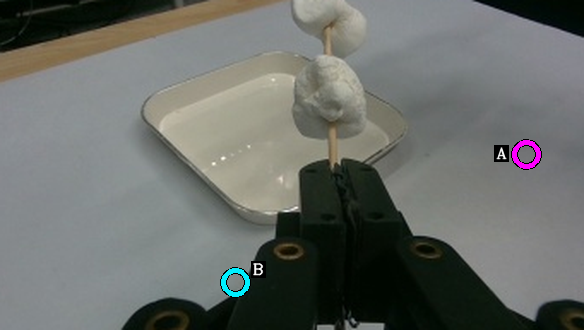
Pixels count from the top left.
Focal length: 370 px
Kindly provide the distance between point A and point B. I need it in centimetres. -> About 23.7 cm
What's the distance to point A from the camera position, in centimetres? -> About 27.9 cm
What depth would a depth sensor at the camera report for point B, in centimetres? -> About 19.0 cm
